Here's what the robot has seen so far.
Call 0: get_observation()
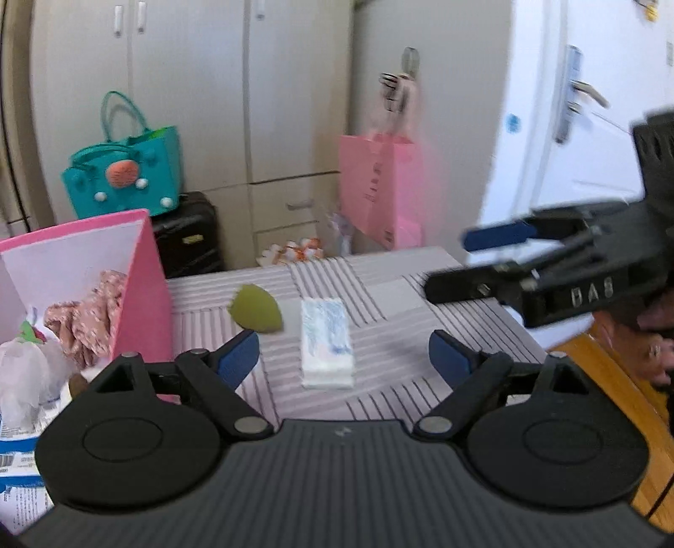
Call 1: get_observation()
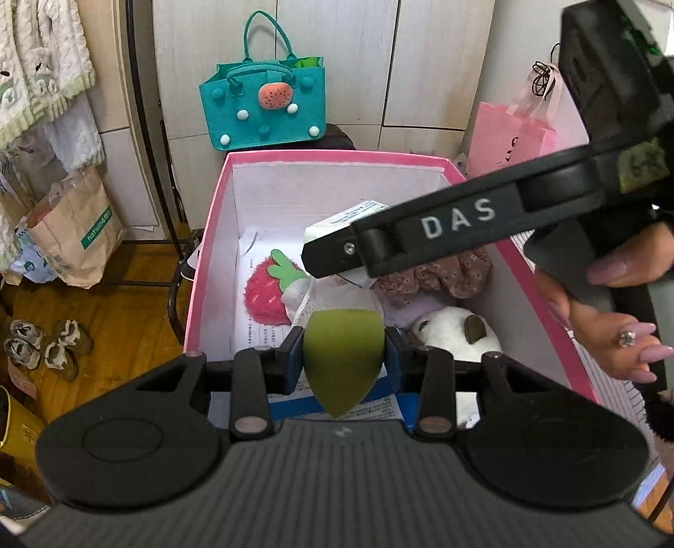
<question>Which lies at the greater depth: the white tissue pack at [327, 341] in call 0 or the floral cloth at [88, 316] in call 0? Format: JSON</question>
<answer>{"value": "white tissue pack"}</answer>
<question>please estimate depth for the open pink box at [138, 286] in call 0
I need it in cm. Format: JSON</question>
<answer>{"value_cm": 18.2}</answer>
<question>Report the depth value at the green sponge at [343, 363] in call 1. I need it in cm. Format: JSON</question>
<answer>{"value_cm": 12.6}</answer>
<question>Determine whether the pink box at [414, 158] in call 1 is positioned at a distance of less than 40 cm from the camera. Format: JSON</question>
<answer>{"value": true}</answer>
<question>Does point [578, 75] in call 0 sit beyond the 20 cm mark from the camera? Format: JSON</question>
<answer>{"value": true}</answer>
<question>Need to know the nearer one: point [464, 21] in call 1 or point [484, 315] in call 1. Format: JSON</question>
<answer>{"value": "point [484, 315] in call 1"}</answer>
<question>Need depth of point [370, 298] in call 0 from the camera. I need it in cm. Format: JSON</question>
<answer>{"value_cm": 33.7}</answer>
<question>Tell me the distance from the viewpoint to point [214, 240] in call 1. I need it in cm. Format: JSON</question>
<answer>{"value_cm": 19.1}</answer>
